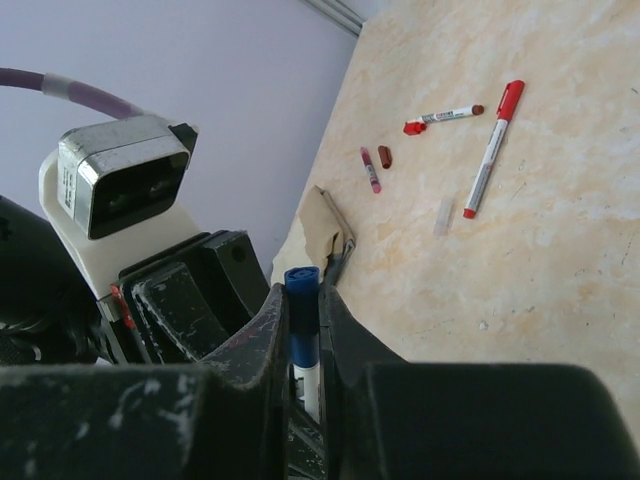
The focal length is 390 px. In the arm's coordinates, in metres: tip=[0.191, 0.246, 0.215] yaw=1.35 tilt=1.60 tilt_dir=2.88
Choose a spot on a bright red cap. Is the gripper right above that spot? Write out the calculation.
Bright red cap: at (414, 127)
Spot straight below the gripper: (604, 403)
Error right in the picture: about -0.051 m
Error up in the picture: about 0.362 m
Picture right, in the arm's axes = (cos(yaw), sin(yaw)) = (cos(1.35), sin(1.35)) = (0.219, 0.976)
Picture up, in the arm's axes = (-sin(yaw), cos(yaw)) = (-0.976, 0.219)
Move = error right * picture right + error up * picture up = -0.051 * (0.219, 0.976) + 0.362 * (-0.976, 0.219) = (-0.364, 0.030) m
Goal = tip + move = (0.191, 0.246) + (-0.364, 0.030) = (-0.173, 0.276) m
Length of the move = sqrt((-0.364)^2 + 0.030^2) = 0.365 m
Lined up (within 0.02 m)? 0.365 >= 0.02, so no
